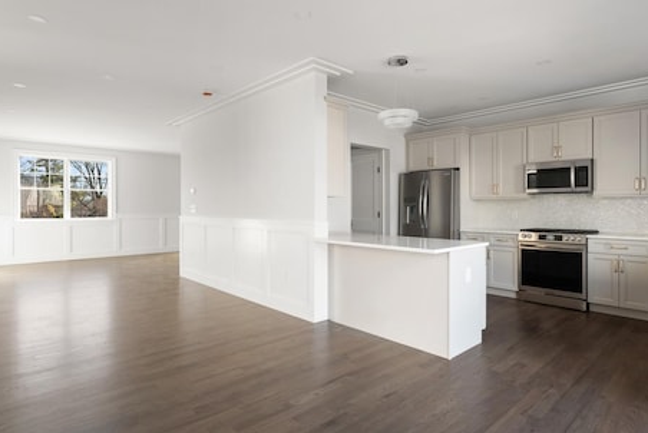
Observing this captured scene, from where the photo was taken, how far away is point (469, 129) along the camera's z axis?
219 inches

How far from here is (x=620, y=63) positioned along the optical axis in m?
3.89

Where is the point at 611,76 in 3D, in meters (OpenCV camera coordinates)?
(3.28, -1.59, 4.28)

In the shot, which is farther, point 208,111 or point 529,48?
point 208,111

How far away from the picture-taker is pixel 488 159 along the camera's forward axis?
17.7 ft

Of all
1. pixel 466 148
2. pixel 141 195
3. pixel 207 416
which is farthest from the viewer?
pixel 141 195

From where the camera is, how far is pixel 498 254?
5.16 meters

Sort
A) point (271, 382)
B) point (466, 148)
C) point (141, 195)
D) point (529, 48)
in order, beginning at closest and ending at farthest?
point (271, 382), point (529, 48), point (466, 148), point (141, 195)

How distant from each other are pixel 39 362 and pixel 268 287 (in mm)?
2313

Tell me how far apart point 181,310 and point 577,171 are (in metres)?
5.05

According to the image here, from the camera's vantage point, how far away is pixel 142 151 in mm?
10073

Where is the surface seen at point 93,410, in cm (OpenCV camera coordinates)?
(-138, 117, 237)

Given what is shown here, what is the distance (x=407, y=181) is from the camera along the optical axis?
6.06 m

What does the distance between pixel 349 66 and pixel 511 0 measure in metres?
1.72

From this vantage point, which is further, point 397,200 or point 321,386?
point 397,200

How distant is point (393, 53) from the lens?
374 cm

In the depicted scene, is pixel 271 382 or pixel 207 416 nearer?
pixel 207 416

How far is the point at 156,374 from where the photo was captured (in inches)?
113

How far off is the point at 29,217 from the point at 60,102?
449 cm

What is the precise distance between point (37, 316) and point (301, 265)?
3.02 m

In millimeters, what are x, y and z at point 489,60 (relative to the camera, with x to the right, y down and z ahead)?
(1695, -1587, 3865)

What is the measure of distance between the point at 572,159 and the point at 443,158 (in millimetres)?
1694

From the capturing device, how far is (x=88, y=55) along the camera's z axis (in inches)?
150
